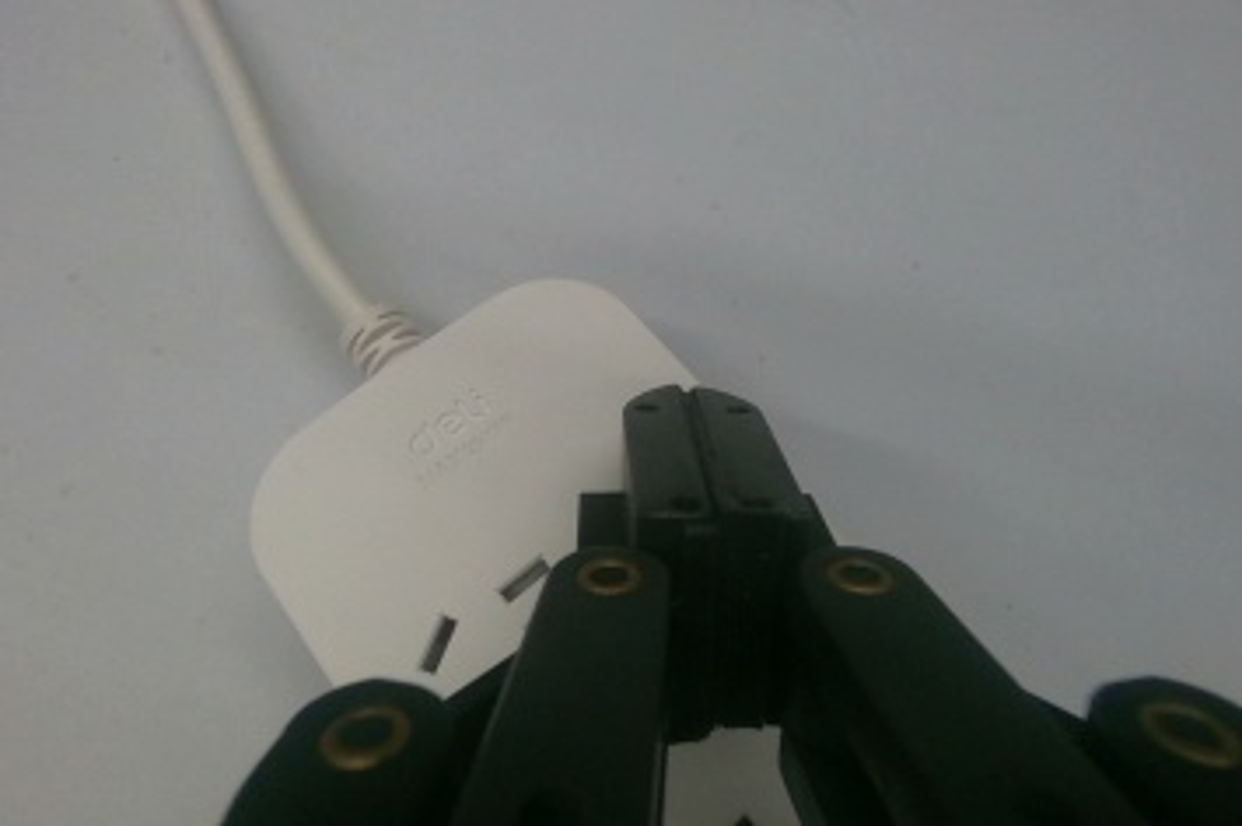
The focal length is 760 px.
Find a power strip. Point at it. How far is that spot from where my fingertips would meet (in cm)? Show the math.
Where the fingertips would meet: pixel (661, 449), depth ≈ 11.2 cm
Power strip: pixel (439, 491), depth ≈ 11.3 cm
Forward = object depth − fingertip depth = 11.3 − 11.2 = 0.1 cm
Right of the fingertips ≈ -3.3 cm
Down from the fingertips ≈ 0.6 cm
Total distance = √(forward² + right² + down²) = √(0.1² + (-3.3)² + 0.6²) = 3.4 cm
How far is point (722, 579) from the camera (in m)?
0.076
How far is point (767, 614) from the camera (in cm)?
7.7
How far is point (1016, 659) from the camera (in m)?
0.133
